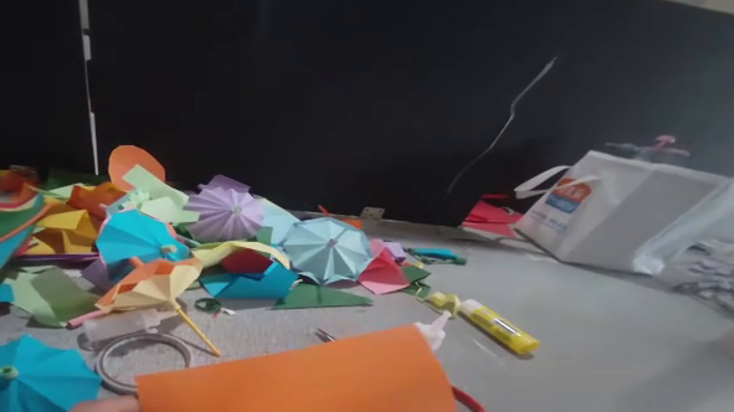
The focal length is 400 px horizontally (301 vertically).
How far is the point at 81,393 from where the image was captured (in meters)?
0.241

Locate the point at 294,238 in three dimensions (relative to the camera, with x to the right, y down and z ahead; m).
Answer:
(-0.103, 0.059, 0.583)

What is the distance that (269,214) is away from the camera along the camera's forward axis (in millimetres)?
686

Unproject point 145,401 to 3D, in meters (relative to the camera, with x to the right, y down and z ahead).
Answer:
(-0.137, 0.165, 0.206)

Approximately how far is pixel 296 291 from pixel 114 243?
0.251 metres

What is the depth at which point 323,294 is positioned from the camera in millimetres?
539

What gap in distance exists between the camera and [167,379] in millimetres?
215

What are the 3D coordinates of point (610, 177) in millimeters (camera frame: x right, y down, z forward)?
(435, -56, 947)

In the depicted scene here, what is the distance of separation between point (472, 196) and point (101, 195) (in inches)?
31.17

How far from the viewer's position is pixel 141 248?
387mm

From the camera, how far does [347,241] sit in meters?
0.602

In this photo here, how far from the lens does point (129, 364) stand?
0.981ft

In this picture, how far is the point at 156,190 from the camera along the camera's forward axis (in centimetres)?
54.6

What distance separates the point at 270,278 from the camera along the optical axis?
1.575 ft
